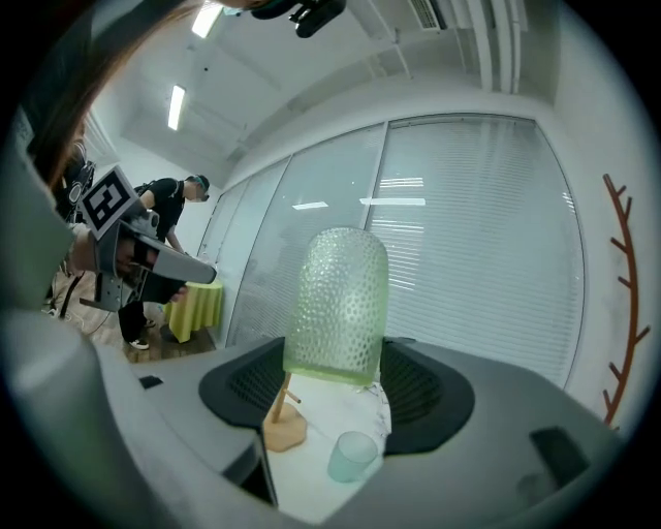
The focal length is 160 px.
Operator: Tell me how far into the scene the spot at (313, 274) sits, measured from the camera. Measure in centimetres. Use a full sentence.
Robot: The depth of the spot at (313, 274) is 9.6 centimetres.
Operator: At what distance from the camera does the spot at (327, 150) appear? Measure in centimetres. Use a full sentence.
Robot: The range from the camera to the spot at (327, 150) is 118.2 centimetres.
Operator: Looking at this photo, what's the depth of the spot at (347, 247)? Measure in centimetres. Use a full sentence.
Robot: Looking through the camera, the spot at (347, 247) is about 9.9 centimetres away.
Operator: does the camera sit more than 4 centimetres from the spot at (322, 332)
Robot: Yes
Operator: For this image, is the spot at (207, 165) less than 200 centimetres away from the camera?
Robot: No
